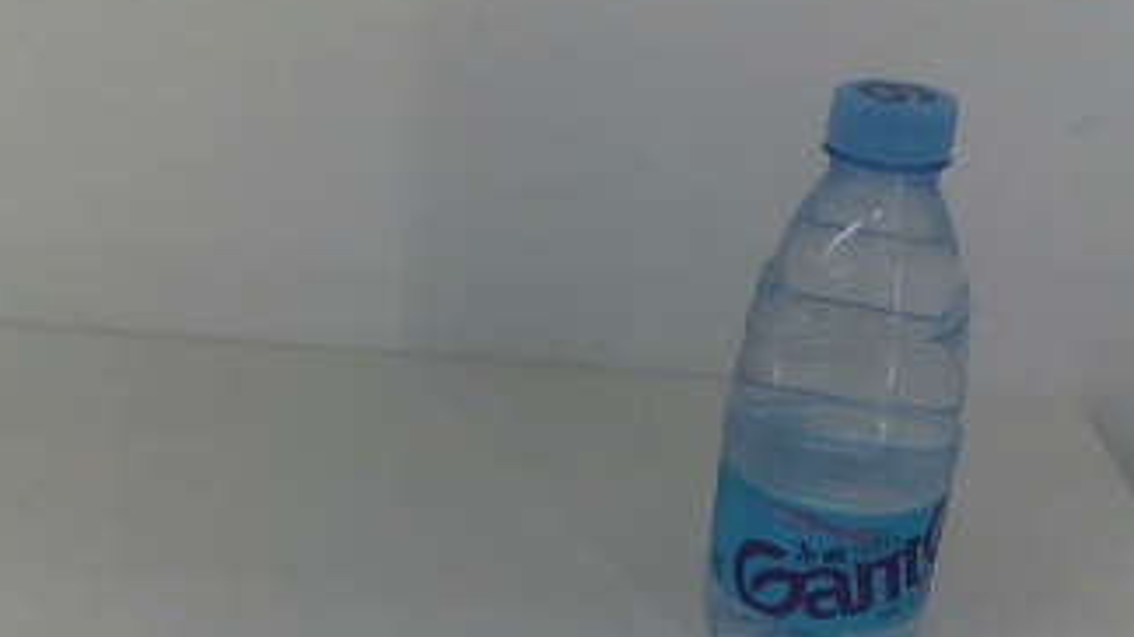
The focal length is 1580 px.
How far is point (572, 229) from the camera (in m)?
0.61
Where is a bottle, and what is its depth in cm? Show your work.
Location: (845, 400)
Endpoints: (741, 362), (961, 404)
Size in the image = √((961 - 741)² + (404 - 362)²) = 224 px
Actual size ≈ 5.9 cm
Distance = focal length · actual size / size in the image = 1580 · 5.9 / 224 = 41.6 cm
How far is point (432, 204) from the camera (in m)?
0.60
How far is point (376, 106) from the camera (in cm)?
58.4
